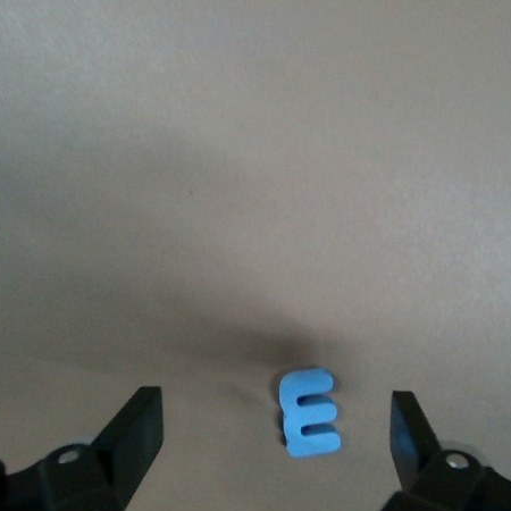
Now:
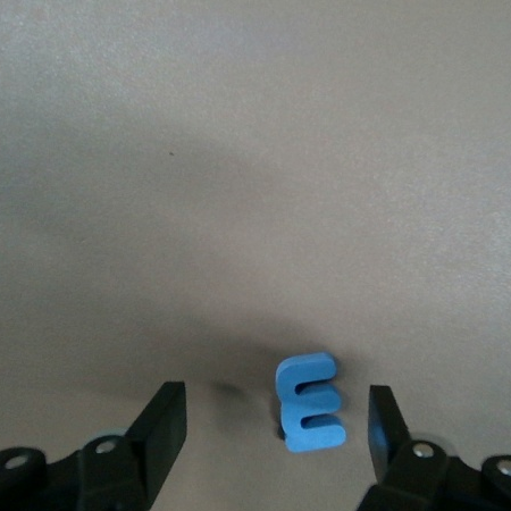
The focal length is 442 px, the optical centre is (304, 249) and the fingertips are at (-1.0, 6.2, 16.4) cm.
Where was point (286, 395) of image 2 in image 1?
[288, 406]
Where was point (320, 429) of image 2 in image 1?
[318, 436]
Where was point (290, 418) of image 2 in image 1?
[291, 426]
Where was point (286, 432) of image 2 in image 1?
[288, 438]
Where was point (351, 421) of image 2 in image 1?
[345, 430]
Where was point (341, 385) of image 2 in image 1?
[337, 397]
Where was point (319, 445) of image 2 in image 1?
[317, 451]
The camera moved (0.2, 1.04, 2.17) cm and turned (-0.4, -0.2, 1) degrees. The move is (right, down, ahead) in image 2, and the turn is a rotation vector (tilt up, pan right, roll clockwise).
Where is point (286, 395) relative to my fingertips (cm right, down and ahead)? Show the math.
Same point in image 1: (288, 406)
Lens distortion: small
Corrected for the turn = (288, 406) rotated by (0.4, 0.2, -1) degrees = (292, 403)
Shift in y = 403 − 395 = 8 px, too small to triangulate
Estimated depth ≈ 16.8 cm
Right of the camera = (x − centre x) × depth ÷ focal length = (286 − 304) × 16.8 ÷ 442 = -0.7 cm
Down from the camera = (y − centre y) × depth ÷ focal length = (395 − 249) × 16.8 ÷ 442 = 5.5 cm
Offset = (right, down, depth) − fingertips = (-0.7, 5.5, 16.8) − (-1.0, 6.2, 16.4) = (0.3, -0.7, 0.4) cm
If I closed now, would that point be between the fingertips? yes
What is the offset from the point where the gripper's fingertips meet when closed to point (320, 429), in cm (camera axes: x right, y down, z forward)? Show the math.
Same point in image 1: (318, 436)
Lens distortion: small
Corrected for the turn = (318, 436) rotated by (0.4, 0.2, -1) degrees = (323, 432)
Shift in x = 323 − 320 = 3 px, too small to triangulate
Estimated depth ≈ 17.0 cm
Right of the camera = (x − centre x) × depth ÷ focal length = (320 − 304) × 17.0 ÷ 442 = 0.6 cm
Down from the camera = (y − centre y) × depth ÷ focal length = (429 − 249) × 17.0 ÷ 442 = 6.9 cm
Offset = (right, down, depth) − fingertips = (0.6, 6.9, 17.0) − (-1.0, 6.2, 16.4) = (1.6, 0.7, 0.6) cm
If I closed now, would that point be between the fingertips? maybe
